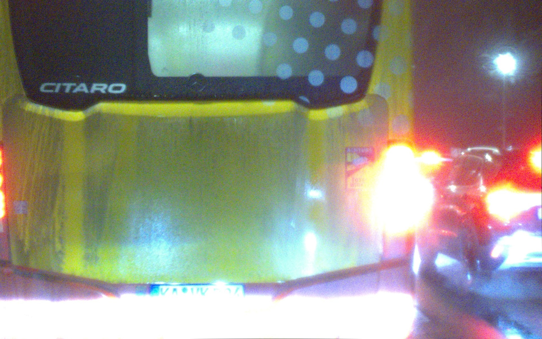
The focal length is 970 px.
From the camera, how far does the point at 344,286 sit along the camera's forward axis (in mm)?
5403

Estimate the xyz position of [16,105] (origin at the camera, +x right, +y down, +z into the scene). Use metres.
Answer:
(-1.40, -0.33, 5.37)

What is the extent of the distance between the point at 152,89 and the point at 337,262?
4.61ft

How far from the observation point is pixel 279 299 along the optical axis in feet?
17.7

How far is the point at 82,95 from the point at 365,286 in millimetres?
1899

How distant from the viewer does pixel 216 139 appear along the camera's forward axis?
5374mm

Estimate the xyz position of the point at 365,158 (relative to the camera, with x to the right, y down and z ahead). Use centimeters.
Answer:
(54, -4, 541)

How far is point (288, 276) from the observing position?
5371mm

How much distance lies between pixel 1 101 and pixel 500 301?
6206 millimetres

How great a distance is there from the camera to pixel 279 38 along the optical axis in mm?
5369

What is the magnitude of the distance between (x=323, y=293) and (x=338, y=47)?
137 cm

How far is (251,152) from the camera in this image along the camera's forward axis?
5.39 m

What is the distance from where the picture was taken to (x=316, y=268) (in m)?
5.37

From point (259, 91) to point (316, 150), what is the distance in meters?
0.46

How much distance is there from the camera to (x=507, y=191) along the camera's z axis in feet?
32.9

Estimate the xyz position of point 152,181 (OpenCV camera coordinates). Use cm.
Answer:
(-65, 9, 536)

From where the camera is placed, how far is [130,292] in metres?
5.40

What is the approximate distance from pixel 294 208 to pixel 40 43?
1.68m
